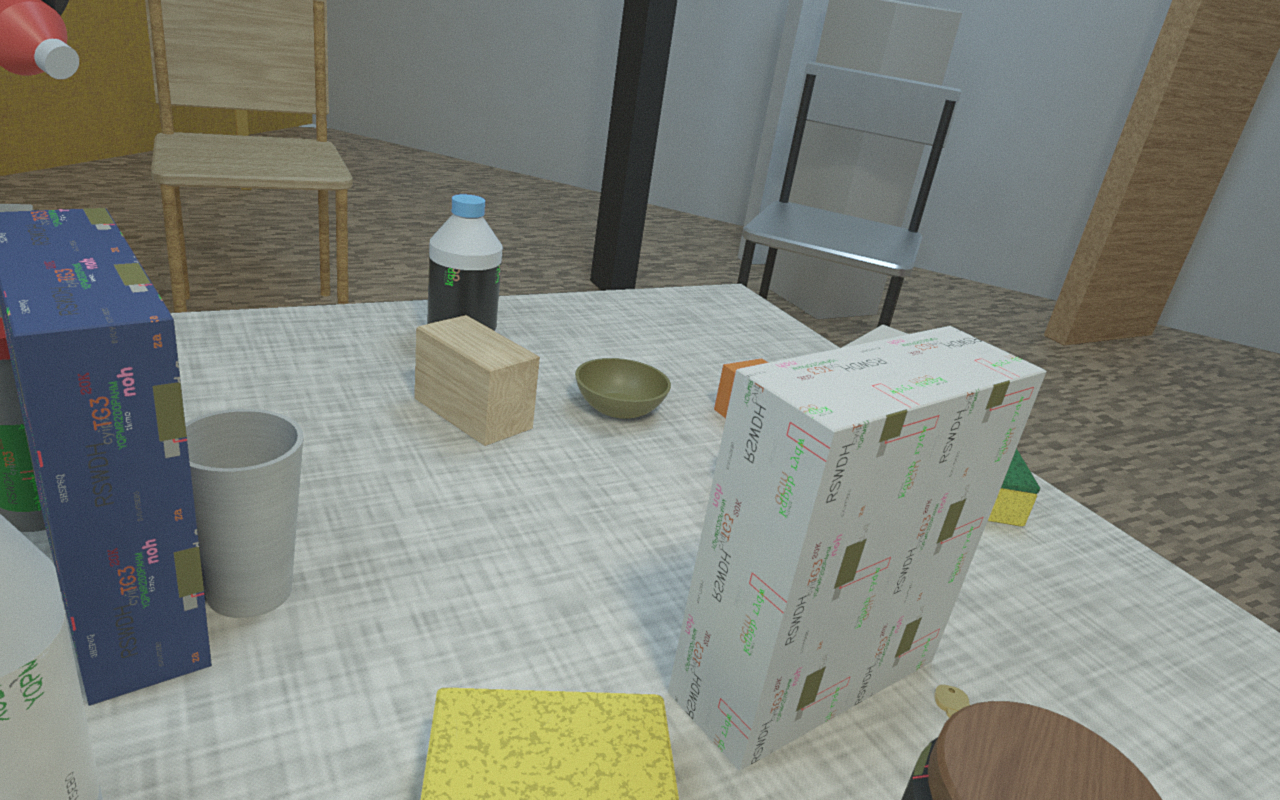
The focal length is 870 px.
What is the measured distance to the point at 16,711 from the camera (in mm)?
313

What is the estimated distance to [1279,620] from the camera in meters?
1.83

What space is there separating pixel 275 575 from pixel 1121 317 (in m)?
3.47

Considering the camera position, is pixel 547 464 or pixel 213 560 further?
pixel 547 464

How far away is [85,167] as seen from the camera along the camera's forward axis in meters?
3.42

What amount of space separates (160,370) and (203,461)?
125 millimetres

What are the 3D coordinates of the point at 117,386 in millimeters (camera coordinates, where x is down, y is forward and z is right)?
(-6, 368, -221)

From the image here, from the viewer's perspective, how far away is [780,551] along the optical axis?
0.39 m

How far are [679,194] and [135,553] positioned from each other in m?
3.85

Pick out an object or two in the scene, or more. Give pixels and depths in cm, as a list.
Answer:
- block (476, 379): 67.7 cm
- bottle (464, 266): 80.2 cm

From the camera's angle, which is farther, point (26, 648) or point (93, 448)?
point (93, 448)

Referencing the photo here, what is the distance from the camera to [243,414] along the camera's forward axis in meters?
0.49

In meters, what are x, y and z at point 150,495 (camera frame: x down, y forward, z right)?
(0.044, 0.398, -0.224)

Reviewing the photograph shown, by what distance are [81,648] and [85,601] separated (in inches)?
1.07

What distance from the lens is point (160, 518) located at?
1.331ft

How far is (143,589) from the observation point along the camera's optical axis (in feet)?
1.37

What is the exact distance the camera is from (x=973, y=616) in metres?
0.59

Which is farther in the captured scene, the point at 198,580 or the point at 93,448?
the point at 198,580
